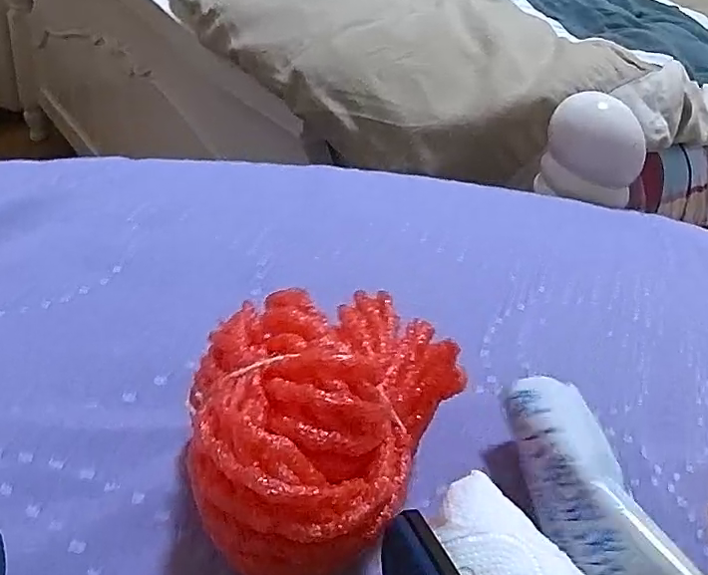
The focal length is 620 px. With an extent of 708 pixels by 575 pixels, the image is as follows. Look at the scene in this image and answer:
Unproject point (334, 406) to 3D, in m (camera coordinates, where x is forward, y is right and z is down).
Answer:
(0.115, -0.003, 0.022)

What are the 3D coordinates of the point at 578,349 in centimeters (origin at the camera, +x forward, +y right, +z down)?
(21.5, 8.4, 2.0)

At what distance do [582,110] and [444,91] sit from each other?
0.10 m

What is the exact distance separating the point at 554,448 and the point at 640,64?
396 mm

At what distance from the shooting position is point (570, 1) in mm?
624

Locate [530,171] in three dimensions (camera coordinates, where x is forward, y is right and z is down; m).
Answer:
(0.363, 0.110, -0.072)

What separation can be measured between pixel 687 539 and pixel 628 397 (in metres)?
0.06

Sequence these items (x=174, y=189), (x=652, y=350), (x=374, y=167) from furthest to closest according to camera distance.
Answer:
(x=374, y=167)
(x=174, y=189)
(x=652, y=350)

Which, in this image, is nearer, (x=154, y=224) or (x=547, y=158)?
(x=154, y=224)

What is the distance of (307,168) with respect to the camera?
0.28 metres

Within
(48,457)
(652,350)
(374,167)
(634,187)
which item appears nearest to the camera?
(48,457)

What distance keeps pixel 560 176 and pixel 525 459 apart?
0.22m

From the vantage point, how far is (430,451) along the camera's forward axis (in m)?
0.17

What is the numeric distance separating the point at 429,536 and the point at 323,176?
20.1 cm

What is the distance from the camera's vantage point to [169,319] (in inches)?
7.45

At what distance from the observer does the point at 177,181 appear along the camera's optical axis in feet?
0.84

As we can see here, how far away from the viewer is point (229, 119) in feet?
2.01

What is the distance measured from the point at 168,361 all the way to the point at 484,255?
138 mm

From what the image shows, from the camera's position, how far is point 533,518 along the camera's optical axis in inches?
6.10

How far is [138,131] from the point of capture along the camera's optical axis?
0.93m

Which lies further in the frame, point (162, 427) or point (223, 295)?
point (223, 295)

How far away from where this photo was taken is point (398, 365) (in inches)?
5.25

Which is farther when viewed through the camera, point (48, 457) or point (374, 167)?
point (374, 167)
